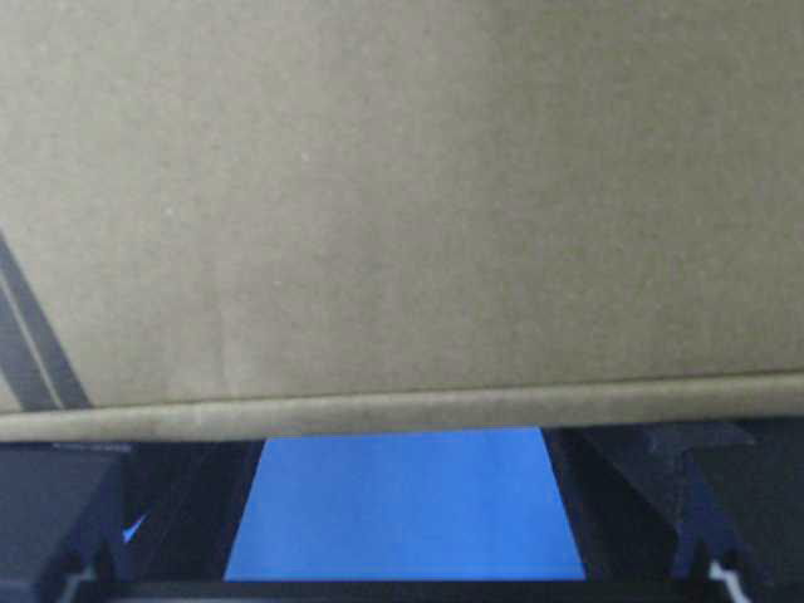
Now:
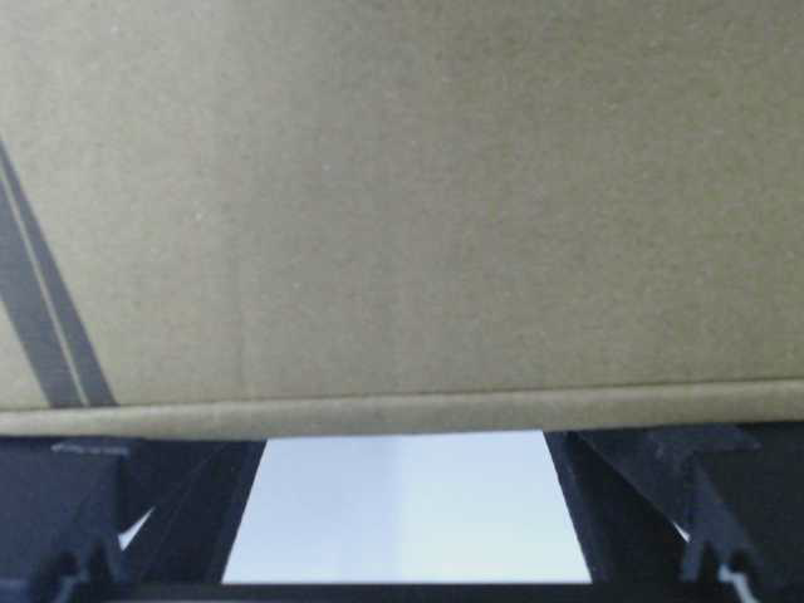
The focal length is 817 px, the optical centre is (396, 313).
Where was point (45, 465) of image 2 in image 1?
on the gripper
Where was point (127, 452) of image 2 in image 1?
on the gripper
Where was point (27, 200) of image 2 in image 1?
out of view
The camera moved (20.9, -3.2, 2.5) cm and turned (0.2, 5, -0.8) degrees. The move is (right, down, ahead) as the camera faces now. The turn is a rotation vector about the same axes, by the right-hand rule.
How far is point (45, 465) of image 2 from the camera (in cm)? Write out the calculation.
In image 1: it moves with the camera, so can't triangulate
Depth ≈ 8.7 cm
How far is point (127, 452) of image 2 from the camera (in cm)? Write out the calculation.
In image 1: it moves with the camera, so can't triangulate
Depth ≈ 8.9 cm
